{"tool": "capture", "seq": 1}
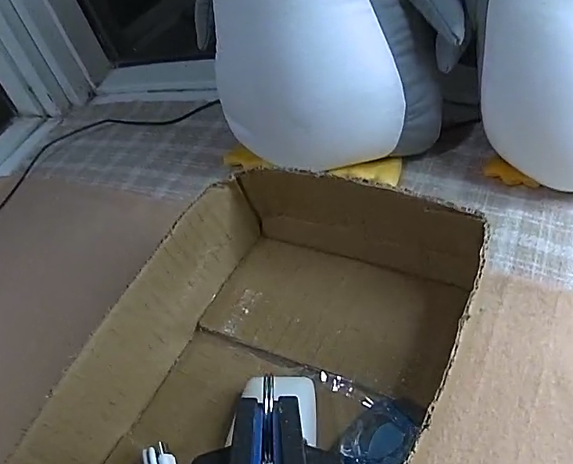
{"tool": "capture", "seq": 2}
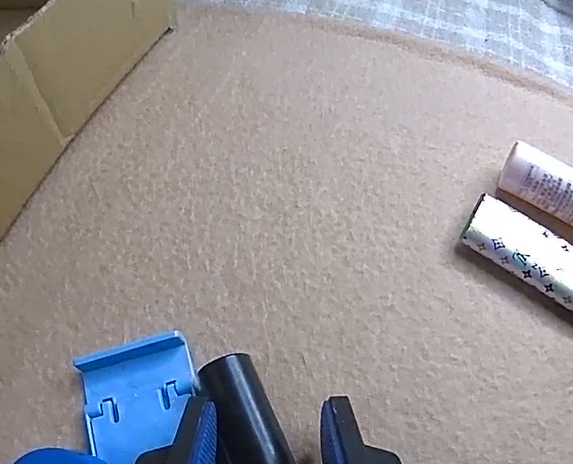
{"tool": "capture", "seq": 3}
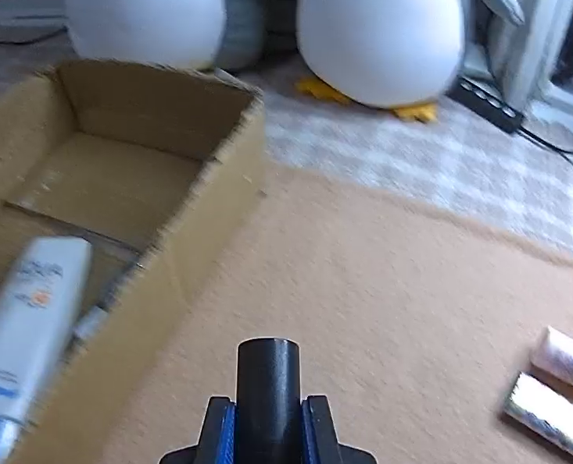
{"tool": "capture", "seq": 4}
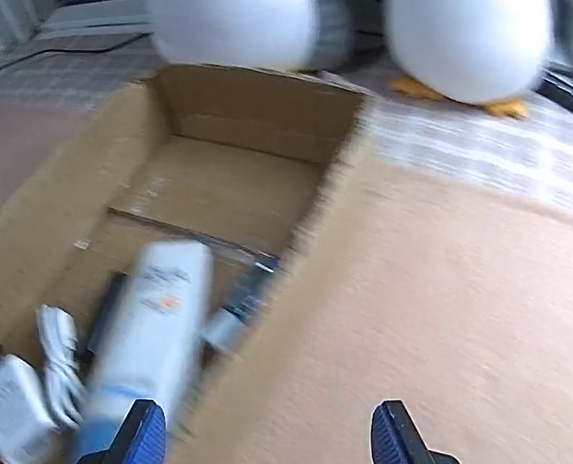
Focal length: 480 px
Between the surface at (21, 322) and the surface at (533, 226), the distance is 30.9 centimeters.
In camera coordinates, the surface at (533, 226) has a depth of 25.9 centimeters.
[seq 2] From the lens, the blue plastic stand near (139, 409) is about 13.0 centimeters away.
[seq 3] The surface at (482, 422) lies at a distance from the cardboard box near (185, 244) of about 15.6 centimeters.
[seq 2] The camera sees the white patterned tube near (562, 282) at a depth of 14.2 centimeters.
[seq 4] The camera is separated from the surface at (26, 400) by 19.6 centimeters.
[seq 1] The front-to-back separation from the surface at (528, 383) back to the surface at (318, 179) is 5.2 centimeters.
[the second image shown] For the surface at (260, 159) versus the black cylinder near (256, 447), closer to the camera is the black cylinder near (256, 447).
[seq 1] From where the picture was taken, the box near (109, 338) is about 24.3 centimeters away.
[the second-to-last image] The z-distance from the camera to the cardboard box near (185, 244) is 20.0 centimeters.
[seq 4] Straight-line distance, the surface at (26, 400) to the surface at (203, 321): 9.7 centimeters.
